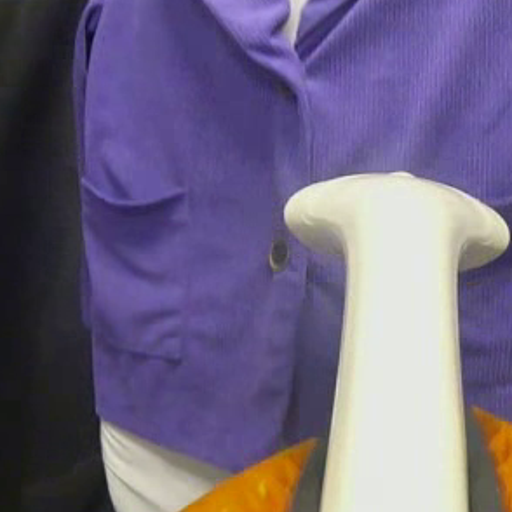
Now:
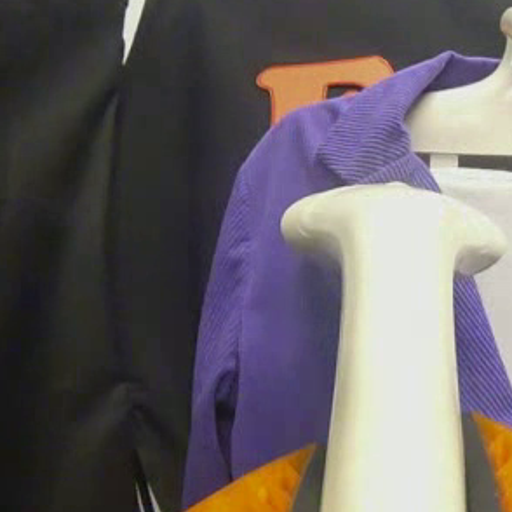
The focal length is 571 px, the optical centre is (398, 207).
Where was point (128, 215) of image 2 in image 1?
hidden
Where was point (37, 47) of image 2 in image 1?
out of view
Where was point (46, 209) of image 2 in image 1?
[56, 14]
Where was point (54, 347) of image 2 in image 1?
[62, 129]
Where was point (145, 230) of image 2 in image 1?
hidden
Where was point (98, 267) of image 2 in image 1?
hidden
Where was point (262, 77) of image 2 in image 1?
out of view
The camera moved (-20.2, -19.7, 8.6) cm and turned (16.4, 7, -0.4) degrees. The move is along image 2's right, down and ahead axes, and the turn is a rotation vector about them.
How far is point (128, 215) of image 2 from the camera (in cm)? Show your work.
In image 1: hidden, so can't triangulate
Depth ≈ 111.3 cm
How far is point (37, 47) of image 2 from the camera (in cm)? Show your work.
In image 1: out of view, so can't triangulate
Depth ≈ 88.6 cm
